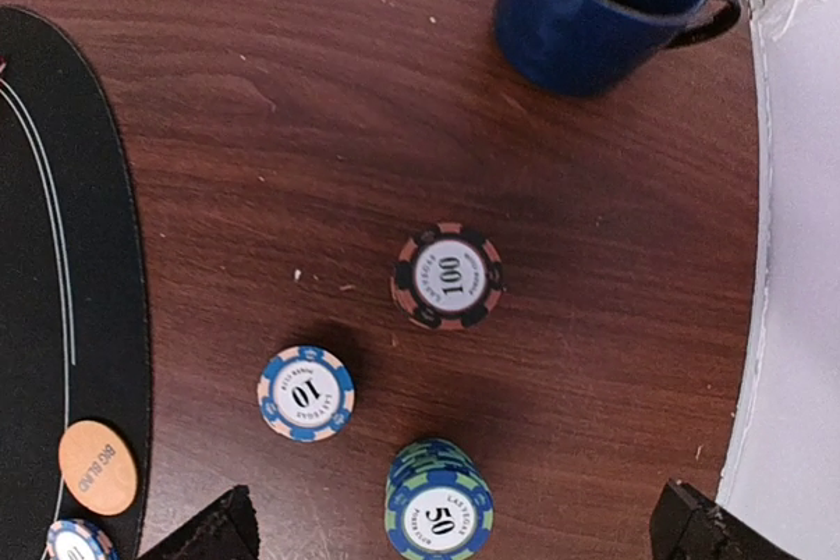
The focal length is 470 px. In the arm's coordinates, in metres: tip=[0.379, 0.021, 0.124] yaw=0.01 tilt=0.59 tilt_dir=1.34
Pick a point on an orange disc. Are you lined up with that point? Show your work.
Orange disc: at (98, 464)
Where the gripper would land: (422, 433)
Gap right in the picture ≈ -0.161 m
Gap up in the picture ≈ -0.023 m
Picture right, in the arm's axes = (cos(yaw), sin(yaw)) = (cos(0.01), sin(0.01)) = (1.000, 0.010)
Picture up, in the arm's axes = (-sin(yaw), cos(yaw)) = (-0.010, 1.000)
Move = gap right · picture right + gap up · picture up = -0.161 · (1.000, 0.010) + (-0.023) · (-0.010, 1.000) = (-0.161, -0.025) m
Goal = tip + move = (0.379, 0.021) + (-0.161, -0.025) = (0.218, -0.004) m
Distance to move = √((-0.161)² + (-0.025)²) = 0.163 m
Lined up (within 0.02 m)? 0.163 ≥ 0.02, so no
